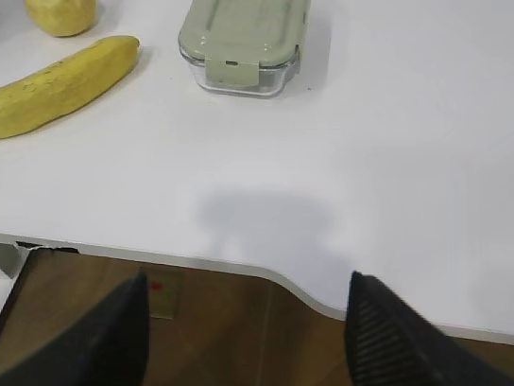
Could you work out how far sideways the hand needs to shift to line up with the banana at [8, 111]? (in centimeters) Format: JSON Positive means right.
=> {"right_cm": -19.0}
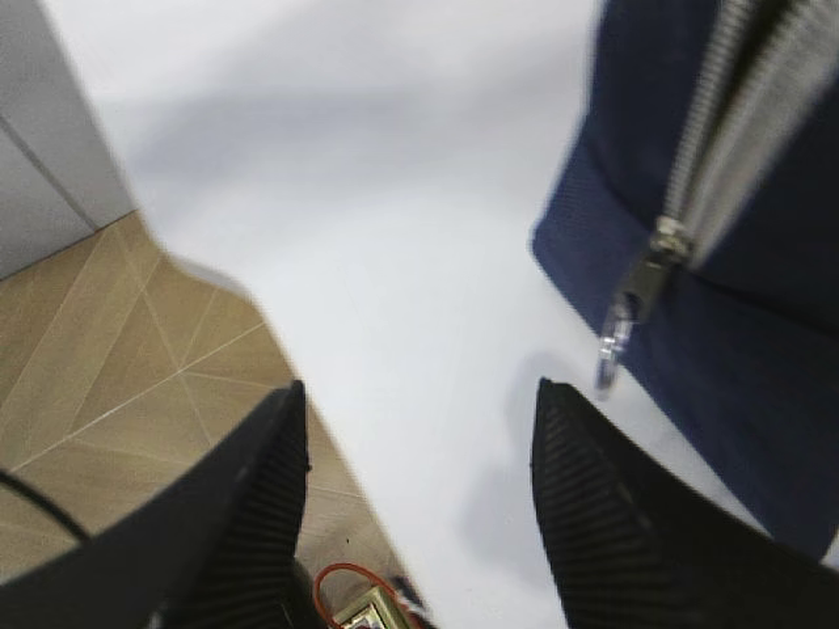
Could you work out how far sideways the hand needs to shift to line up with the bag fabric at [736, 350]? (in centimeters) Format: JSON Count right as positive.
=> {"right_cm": 8.1}
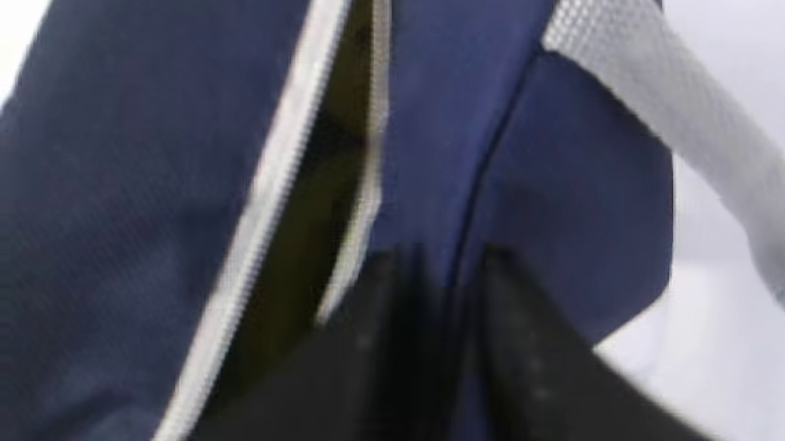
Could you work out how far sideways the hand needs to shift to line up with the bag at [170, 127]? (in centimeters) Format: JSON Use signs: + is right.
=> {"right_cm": -5.4}
